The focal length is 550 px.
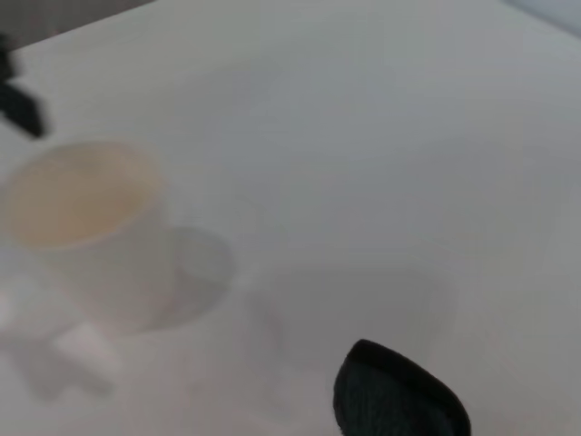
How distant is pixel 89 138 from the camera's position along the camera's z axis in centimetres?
42.8

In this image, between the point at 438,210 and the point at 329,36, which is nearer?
the point at 438,210

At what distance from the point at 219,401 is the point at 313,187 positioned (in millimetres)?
156

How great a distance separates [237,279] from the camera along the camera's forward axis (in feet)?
1.052

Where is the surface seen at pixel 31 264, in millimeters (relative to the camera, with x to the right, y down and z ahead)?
(-165, 28, 345)

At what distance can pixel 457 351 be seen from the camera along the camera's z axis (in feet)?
0.909

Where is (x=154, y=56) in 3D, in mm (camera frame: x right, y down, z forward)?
(-129, -148, 504)

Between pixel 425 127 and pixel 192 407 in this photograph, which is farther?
pixel 425 127

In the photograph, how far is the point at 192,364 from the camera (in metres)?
0.286

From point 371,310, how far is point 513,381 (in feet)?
0.251

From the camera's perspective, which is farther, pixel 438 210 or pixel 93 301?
pixel 438 210

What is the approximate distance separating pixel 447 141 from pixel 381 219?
0.088m

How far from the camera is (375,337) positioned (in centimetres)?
28.6

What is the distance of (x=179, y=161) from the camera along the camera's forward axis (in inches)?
15.72

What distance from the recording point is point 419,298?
0.300 m

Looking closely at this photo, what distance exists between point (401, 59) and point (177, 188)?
0.221m

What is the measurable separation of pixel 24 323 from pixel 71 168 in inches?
3.99

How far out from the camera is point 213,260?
333 millimetres

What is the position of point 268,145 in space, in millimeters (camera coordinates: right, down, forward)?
(-21, -54, 402)

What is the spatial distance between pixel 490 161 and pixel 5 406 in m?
0.319

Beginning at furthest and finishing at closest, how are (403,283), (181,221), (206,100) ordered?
(206,100), (181,221), (403,283)

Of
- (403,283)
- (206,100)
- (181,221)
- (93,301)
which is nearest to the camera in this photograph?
(93,301)

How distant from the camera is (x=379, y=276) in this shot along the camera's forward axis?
31.3 cm
